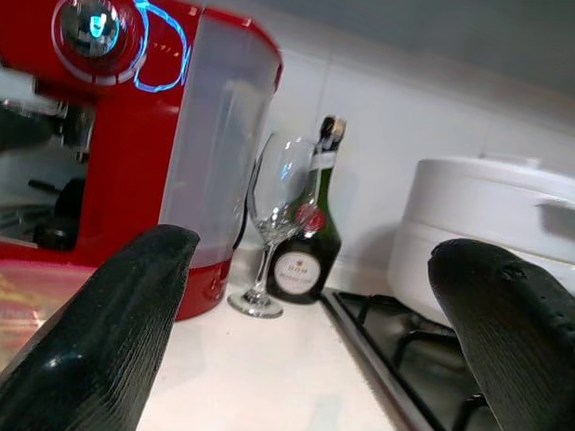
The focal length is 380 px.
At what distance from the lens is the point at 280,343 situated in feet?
1.219

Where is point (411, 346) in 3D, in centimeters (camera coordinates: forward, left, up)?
(39.6, -13.0, -13.7)

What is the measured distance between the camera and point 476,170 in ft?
1.234

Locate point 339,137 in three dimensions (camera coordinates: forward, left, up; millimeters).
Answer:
(495, -68, 104)

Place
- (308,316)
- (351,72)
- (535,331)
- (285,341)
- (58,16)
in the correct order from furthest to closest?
1. (351,72)
2. (308,316)
3. (285,341)
4. (58,16)
5. (535,331)

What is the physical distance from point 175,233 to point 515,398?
7.7 cm

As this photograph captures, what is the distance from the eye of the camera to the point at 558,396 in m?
0.061

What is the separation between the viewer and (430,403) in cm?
29.4

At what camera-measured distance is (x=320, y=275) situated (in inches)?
19.32

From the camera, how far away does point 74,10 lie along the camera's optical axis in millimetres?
288

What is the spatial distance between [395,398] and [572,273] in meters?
0.219

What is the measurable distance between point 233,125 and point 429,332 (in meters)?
0.283

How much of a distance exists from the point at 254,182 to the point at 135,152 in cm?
15.4

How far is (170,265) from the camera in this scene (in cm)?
8.1

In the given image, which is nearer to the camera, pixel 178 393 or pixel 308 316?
pixel 178 393

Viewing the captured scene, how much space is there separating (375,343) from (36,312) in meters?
0.304

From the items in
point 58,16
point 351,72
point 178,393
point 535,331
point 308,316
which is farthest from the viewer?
point 351,72

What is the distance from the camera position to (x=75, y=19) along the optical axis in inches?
11.42

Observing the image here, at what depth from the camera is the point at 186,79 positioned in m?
0.320

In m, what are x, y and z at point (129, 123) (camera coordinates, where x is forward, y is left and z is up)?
(0.319, 0.135, 0.079)

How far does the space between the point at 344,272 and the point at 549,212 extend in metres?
0.318

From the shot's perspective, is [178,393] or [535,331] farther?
[178,393]

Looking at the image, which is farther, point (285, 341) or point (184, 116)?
point (285, 341)
